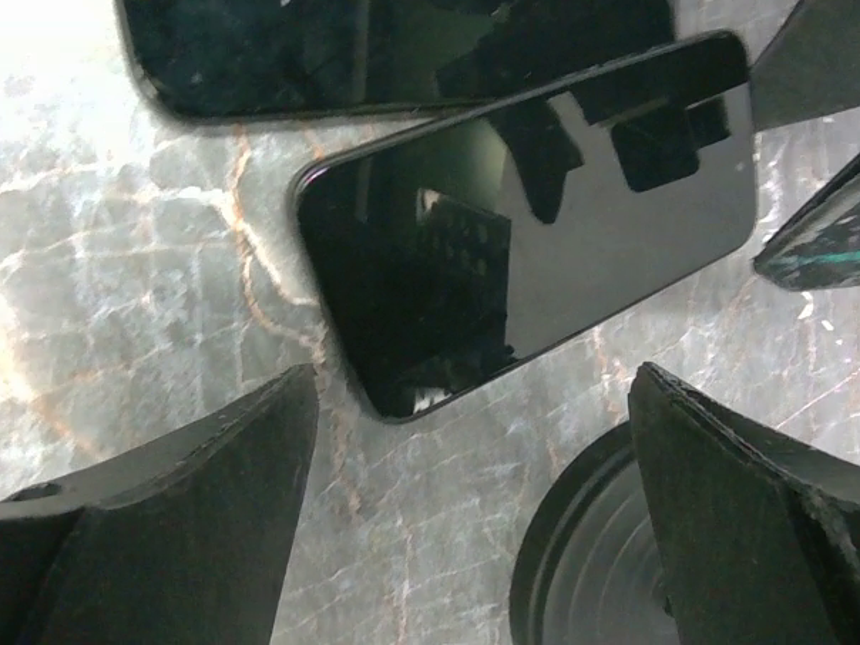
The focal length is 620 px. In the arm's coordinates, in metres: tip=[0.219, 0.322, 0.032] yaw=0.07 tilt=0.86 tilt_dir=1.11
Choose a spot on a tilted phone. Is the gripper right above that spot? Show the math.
Tilted phone: at (526, 225)
Spot straight below the gripper: (442, 360)
Offset right in the picture ≈ 0.023 m
Offset up in the picture ≈ 0.034 m
Picture right, in the arm's axes = (cos(yaw), sin(yaw)) = (cos(0.07), sin(0.07)) = (0.998, 0.070)
Picture up, in the arm's axes = (-sin(yaw), cos(yaw)) = (-0.070, 0.998)
Move = offset right × picture right + offset up × picture up = 0.023 × (0.998, 0.070) + 0.034 × (-0.070, 0.998) = (0.021, 0.036) m
Target = tip + move = (0.219, 0.322) + (0.021, 0.036) = (0.240, 0.358) m
Distance to move = √(0.021² + 0.036²) = 0.042 m
Lined up (within 0.02 m)? 0.042 ≥ 0.02, so no
